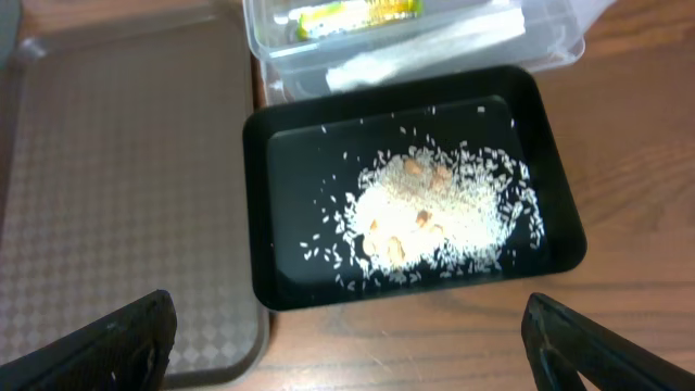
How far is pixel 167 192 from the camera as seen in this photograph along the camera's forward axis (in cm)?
36.4

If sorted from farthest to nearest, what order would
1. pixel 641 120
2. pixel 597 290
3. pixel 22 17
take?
pixel 22 17 → pixel 641 120 → pixel 597 290

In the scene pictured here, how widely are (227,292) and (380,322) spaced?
0.145 meters

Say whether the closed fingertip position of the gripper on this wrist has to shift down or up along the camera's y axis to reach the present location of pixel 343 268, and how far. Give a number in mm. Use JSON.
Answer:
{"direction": "down", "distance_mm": 34}

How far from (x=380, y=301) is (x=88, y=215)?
31.5 cm

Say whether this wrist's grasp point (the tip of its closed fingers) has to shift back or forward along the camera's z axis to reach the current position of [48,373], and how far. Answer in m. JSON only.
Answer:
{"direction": "back", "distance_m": 0.038}

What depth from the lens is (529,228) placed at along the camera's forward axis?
0.316 m

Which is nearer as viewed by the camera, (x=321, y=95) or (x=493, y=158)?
(x=493, y=158)

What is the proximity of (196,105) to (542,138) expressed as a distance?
34.9 centimetres

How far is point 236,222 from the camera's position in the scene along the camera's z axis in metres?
0.348

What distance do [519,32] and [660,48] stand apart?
141mm

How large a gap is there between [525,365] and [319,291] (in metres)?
0.185

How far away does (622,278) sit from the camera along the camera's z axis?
300 mm

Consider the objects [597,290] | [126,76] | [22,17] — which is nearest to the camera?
[597,290]

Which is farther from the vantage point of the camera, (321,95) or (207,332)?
(321,95)

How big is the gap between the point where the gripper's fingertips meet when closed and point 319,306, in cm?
22.1

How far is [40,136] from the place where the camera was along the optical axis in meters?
0.398

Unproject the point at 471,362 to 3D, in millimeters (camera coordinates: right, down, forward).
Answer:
(109, 143, 298)

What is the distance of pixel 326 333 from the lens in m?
0.317

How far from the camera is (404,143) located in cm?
34.9

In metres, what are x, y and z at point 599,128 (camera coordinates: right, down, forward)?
(0.245, -0.062, 0.333)

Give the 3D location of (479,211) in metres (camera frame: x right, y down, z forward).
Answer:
(0.125, 0.016, 0.323)

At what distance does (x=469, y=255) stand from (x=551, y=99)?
17.8 centimetres

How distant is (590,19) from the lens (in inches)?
12.61

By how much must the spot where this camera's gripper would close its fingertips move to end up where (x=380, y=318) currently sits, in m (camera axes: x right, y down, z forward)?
(0.033, 0.077, 0.220)

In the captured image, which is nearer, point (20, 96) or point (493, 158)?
point (493, 158)

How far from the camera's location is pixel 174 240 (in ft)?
1.150
